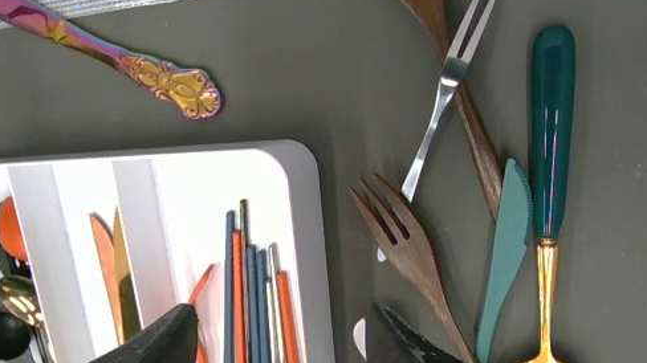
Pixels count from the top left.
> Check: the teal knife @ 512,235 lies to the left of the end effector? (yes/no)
no
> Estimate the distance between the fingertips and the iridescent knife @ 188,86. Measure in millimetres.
roughly 167 millimeters
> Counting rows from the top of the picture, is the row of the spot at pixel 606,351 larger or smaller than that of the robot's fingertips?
The row number is larger for the spot at pixel 606,351.
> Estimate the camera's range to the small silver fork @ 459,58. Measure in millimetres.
211 millimeters.
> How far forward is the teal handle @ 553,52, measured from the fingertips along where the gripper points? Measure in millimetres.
It's 102 millimeters.
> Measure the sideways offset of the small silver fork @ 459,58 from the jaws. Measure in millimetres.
Should be 72 millimeters right.
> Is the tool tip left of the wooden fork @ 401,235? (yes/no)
yes
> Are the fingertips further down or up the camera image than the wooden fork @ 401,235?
The fingertips are further down in the camera image.
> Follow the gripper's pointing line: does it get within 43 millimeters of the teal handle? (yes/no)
no
